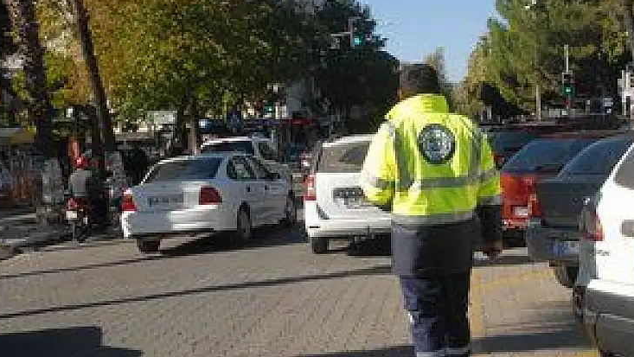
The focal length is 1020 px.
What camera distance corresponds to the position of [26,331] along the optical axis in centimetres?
958

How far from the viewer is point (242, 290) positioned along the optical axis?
1112 cm

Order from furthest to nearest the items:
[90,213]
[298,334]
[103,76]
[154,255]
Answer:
[103,76] → [90,213] → [154,255] → [298,334]

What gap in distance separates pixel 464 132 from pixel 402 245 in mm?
691

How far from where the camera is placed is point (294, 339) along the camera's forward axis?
8272 mm

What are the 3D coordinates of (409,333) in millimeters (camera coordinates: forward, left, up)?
(8229, -752, -1259)

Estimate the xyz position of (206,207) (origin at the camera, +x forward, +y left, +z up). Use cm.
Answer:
(1504, 163, -43)

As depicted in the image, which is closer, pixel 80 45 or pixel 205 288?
pixel 205 288

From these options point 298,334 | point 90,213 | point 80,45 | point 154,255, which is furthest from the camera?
point 80,45

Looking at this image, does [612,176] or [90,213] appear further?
[90,213]

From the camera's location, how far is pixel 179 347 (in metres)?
8.19

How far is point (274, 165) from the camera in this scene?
21.0 meters

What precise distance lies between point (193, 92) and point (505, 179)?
20.4m

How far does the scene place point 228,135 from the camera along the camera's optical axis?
4392 cm

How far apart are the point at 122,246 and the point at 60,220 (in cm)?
493

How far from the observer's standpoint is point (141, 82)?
101ft

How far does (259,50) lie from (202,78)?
11.6ft

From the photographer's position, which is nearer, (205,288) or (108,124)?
(205,288)

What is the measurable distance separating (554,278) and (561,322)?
2.30m

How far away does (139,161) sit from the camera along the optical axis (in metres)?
32.7

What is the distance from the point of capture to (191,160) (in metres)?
16.1

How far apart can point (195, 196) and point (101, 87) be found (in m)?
11.1

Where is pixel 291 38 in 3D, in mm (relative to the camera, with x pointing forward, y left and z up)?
(43263, 1052, 5905)
